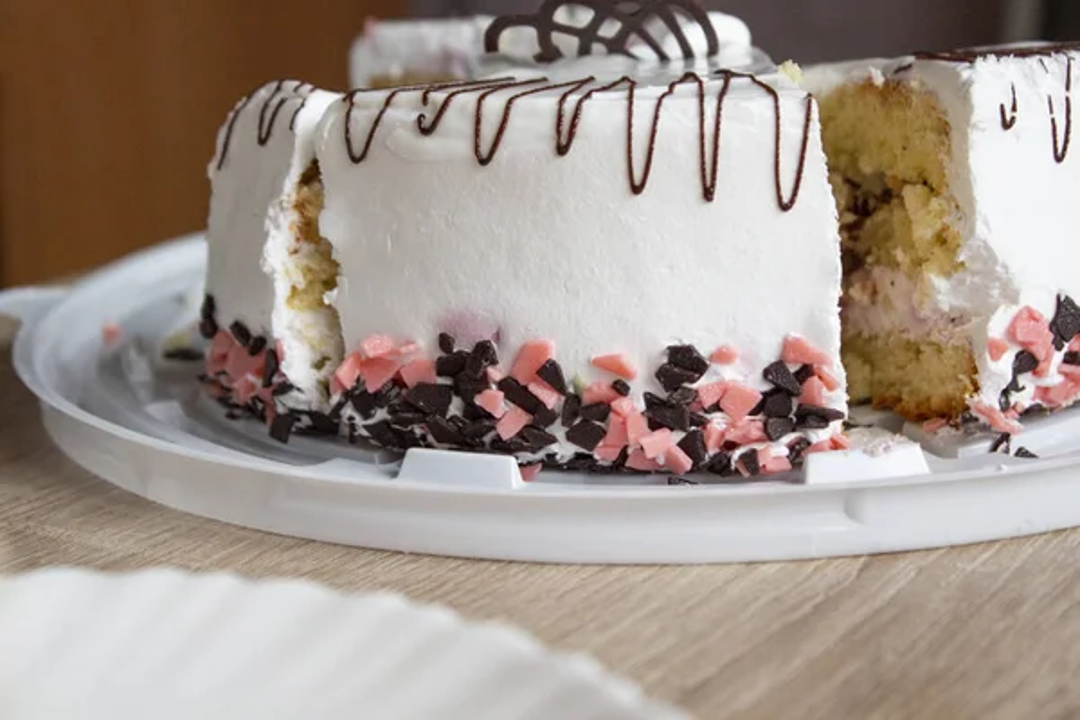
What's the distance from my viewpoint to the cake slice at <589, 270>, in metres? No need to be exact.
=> Roughly 0.43 m.
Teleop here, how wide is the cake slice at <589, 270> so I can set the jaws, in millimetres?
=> Close to 110 mm.
